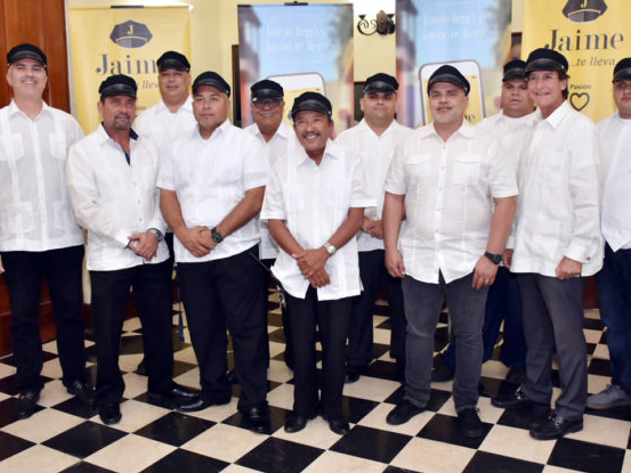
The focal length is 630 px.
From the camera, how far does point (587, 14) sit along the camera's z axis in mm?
4222

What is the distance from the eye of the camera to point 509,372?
3700mm

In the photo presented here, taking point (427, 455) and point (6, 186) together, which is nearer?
point (427, 455)

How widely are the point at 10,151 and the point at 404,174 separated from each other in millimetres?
2013

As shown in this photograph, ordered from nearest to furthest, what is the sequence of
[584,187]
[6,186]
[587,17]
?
[584,187] < [6,186] < [587,17]

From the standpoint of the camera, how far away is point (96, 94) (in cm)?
450

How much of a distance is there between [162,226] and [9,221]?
782 mm

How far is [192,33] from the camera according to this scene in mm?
6014

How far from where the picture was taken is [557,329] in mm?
2908

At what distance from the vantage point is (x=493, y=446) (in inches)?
113

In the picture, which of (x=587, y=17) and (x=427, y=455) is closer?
(x=427, y=455)

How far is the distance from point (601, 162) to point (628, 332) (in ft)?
2.92

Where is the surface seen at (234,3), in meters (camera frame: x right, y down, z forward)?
(-0.82, -2.35, 6.40)

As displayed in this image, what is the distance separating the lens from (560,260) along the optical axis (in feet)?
9.28

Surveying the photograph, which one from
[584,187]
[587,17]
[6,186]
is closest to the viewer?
[584,187]

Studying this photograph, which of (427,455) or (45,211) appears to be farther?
(45,211)

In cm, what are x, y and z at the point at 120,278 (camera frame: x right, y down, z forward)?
(-98, 21, 320)

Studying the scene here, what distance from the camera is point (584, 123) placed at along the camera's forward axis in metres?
2.78

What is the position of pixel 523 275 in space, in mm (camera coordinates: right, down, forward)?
(990, 185, 3013)

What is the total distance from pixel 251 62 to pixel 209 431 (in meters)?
2.87

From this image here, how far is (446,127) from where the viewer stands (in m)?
2.89

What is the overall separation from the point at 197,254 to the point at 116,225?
44 cm

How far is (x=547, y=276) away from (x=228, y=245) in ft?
4.89
